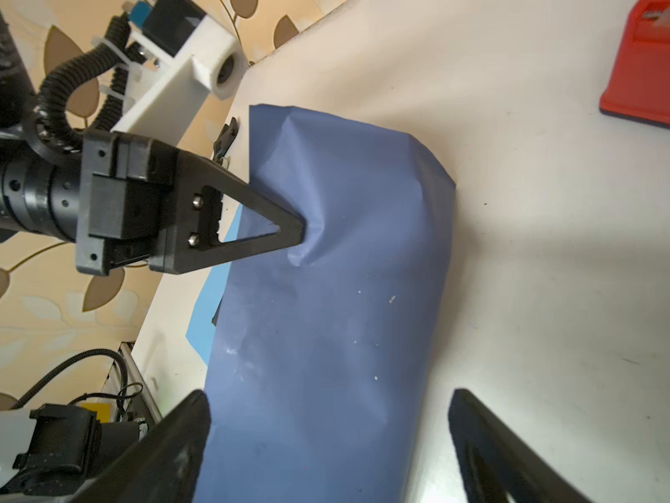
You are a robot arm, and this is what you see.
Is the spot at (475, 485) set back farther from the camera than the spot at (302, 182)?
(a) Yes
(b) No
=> (b) No
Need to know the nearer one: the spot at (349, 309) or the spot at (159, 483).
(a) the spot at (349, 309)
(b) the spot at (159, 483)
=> (b) the spot at (159, 483)
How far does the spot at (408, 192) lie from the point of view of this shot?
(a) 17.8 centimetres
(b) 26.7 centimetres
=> (a) 17.8 centimetres
